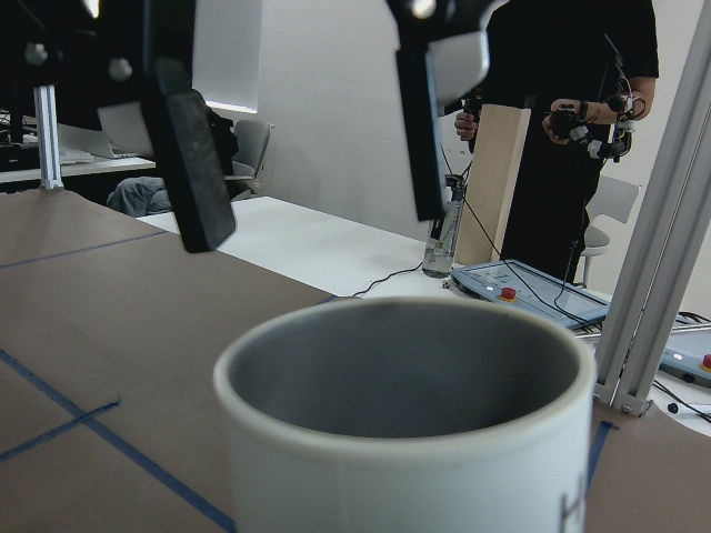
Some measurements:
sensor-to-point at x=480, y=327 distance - 14.5 cm
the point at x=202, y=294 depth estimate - 74.8 cm
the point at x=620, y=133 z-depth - 122.0 cm
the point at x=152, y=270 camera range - 81.1 cm
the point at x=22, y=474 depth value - 40.4 cm
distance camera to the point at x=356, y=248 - 134.7 cm
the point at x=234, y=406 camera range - 10.1 cm
